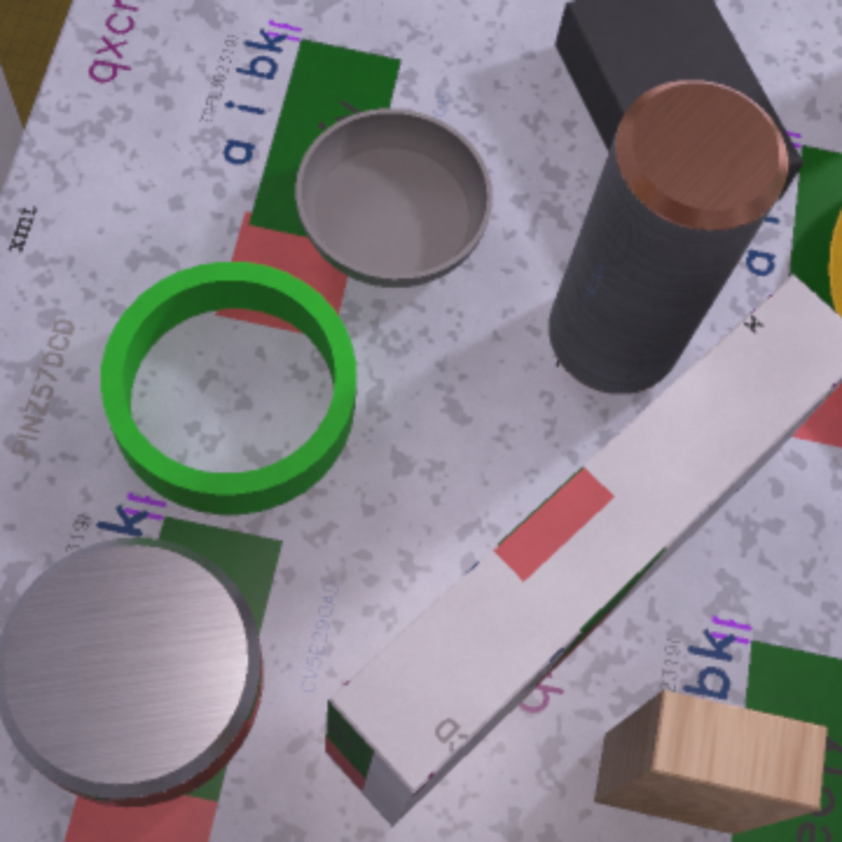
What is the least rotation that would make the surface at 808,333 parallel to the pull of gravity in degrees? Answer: Approximately 90 degrees
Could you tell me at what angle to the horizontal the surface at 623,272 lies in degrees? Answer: Approximately 90 degrees
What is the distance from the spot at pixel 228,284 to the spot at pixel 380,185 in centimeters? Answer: Approximately 8.0 centimetres
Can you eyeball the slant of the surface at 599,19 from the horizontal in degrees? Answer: Approximately 0 degrees
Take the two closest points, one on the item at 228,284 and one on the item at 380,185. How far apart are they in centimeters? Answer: Approximately 1.5 centimetres
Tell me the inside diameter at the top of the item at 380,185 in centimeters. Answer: Approximately 7.2 centimetres
